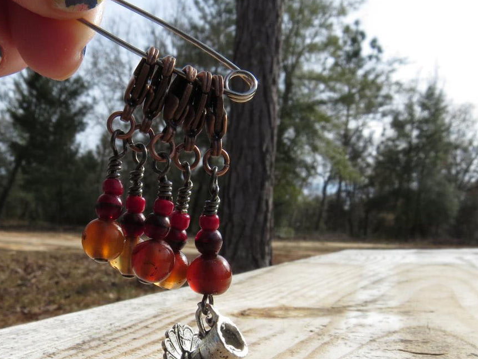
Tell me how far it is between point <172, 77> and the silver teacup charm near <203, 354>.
5.5 cm
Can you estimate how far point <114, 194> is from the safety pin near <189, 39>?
3.6 cm
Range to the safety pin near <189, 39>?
13.1 cm
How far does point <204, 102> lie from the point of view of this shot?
12.4 cm
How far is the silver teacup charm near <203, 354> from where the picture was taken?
11.2 cm
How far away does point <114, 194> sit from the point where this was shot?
13.5 cm
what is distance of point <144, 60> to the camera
12.0 cm
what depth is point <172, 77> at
12.5 cm
